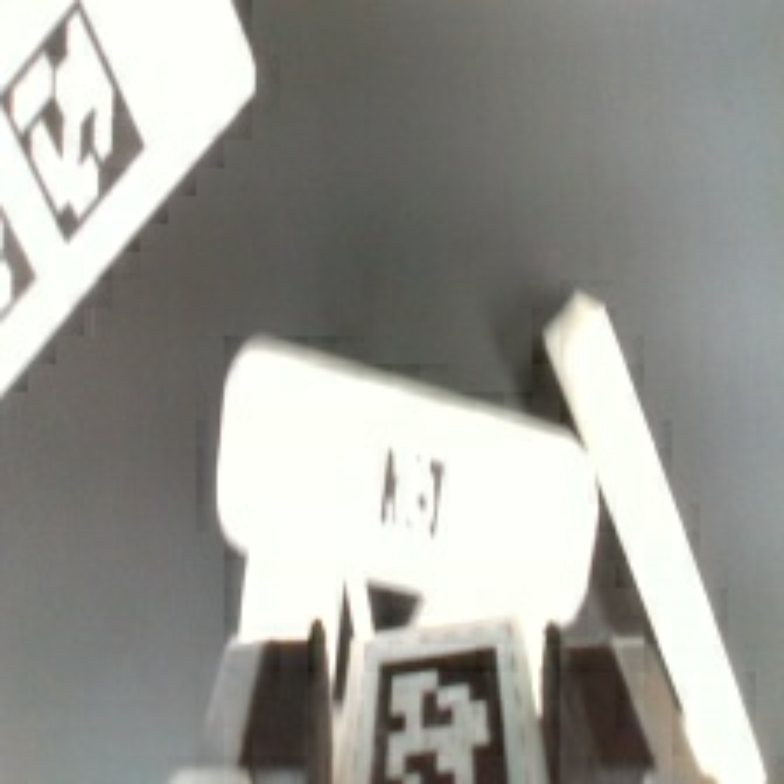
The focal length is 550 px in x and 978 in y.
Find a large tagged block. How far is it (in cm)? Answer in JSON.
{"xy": [362, 502], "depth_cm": 17.9}
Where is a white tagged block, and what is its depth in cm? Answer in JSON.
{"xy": [106, 103], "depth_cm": 24.3}
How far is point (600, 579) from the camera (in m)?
0.29
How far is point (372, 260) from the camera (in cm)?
26.1
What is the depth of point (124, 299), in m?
0.25
